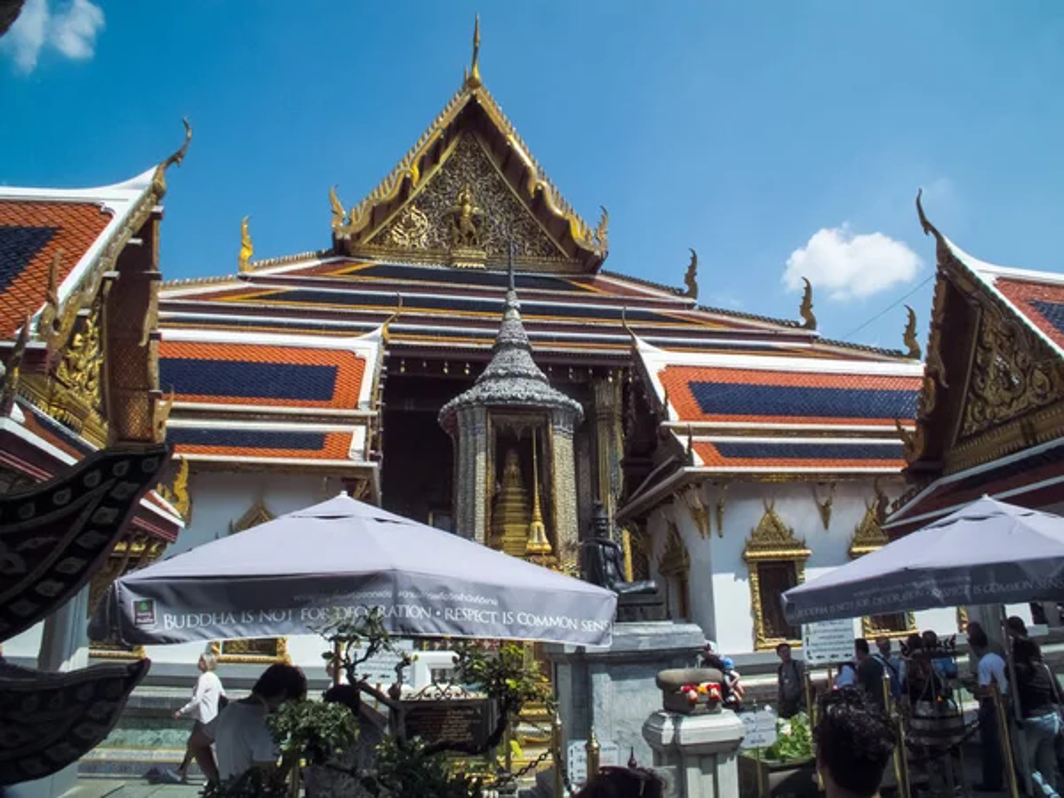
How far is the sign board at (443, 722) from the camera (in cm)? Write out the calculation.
Edge pixels: (403, 721), (495, 719)
Real span ≈ 39.4 cm
Span in the image = sqrt((495 - 403)^2 + (721 - 719)^2) = 92 px
Focal length ≈ 800 px
Distance from the camera = focal length * real span / span in the image = 800 * 39.4 / 92 = 342.6 cm
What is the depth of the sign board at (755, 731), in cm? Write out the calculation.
Edge pixels: (758, 710), (758, 748)
Real span ≈ 20.6 cm
Span in the image = 748 - 710 = 38 px
Distance from the camera = focal length * real span / span in the image = 800 * 20.6 / 38 = 433.7 cm
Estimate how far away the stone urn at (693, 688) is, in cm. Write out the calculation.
Edge pixels: (656, 684), (723, 684)
Real span ≈ 36.7 cm
Span in the image = 723 - 656 = 67 px
Distance from the camera = focal length * real span / span in the image = 800 * 36.7 / 67 = 438.2 cm
